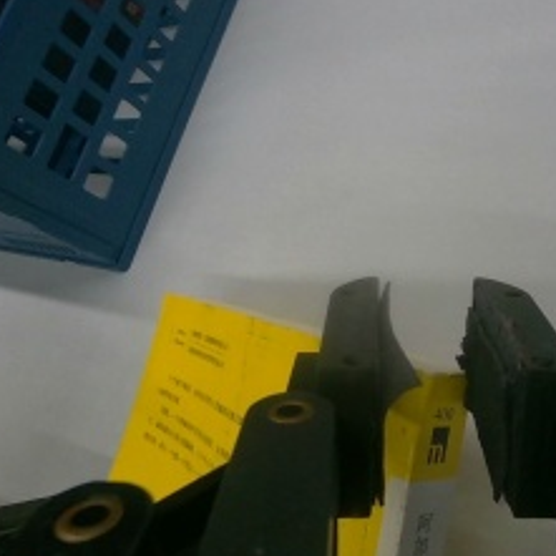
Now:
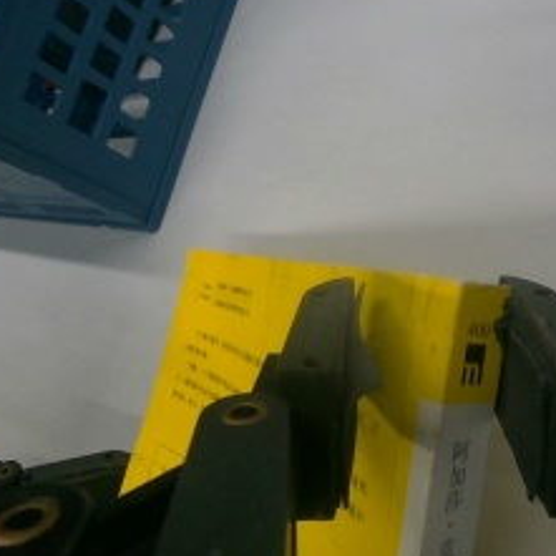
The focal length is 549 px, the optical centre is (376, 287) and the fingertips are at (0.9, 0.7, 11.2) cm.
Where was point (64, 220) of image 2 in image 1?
[26, 252]
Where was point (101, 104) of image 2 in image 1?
[81, 149]
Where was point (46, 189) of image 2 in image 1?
[17, 227]
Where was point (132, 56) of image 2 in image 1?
[112, 102]
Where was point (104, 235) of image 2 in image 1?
[69, 269]
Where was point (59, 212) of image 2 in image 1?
[23, 245]
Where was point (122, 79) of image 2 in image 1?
[101, 124]
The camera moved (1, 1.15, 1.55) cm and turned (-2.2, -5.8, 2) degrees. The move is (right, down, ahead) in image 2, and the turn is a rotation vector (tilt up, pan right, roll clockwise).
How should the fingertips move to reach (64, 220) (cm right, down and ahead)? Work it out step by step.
Match in image 1: (26, 252)
Lens distortion: small
Without the rotation = (26, 252) rotated by (2.2, 5.8, -2) degrees = (98, 244)
Parallax in x = 98 - 64 = 34 px
Pixels from centre = 98 - 376 = -278 px
Depth = (focal length * move right - pixels from centre * move ahead) / parallax = (549 * 1 - (-278) * 1.55) / 34 = (549 - (-430.9)) / 34 = 979.9 / 34 = 28.8 cm
Right of the camera: about -16.5 cm
Down from the camera: about -3.6 cm
Offset = (right, down, depth) - fingertips = (-16.5, -3.6, 28.8) - (0.9, 0.7, 11.2) = (-17.4, -4.3, 17.6) cm
Between the fingers? no
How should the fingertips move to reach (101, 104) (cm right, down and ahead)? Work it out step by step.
Match in image 1: (81, 149)
Lens distortion: small
Without the rotation = (81, 149) rotated by (2.2, 5.8, -2) degrees = (142, 143)
Parallax in x = 142 - 101 = 41 px
Pixels from centre = 142 - 376 = -234 px
Depth = (focal length * move right - pixels from centre * move ahead) / parallax = (549 * 1 - (-234) * 1.55) / 41 = (549 - (-362.7)) / 41 = 911.7 / 41 = 22.2 cm
Right of the camera = (x - centre x) * depth / focal length = (101 - 376) * 22.2 / 549 = -11.1 cm
Down from the camera = (y - centre y) * depth / focal length = (104 - 287) * 22.2 / 549 = -7.4 cm
Offset = (right, down, depth) - fingertips = (-11.1, -7.4, 22.2) - (0.9, 0.7, 11.2) = (-12.0, -8.1, 11.0) cm
Between the fingers? no
